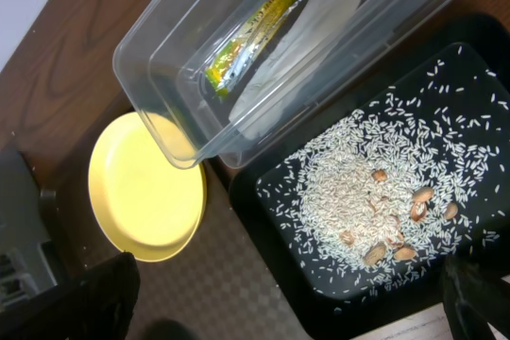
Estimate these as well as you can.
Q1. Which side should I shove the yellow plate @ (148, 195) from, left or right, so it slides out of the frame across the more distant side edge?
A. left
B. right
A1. A

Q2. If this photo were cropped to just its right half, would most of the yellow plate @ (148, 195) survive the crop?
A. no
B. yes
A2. A

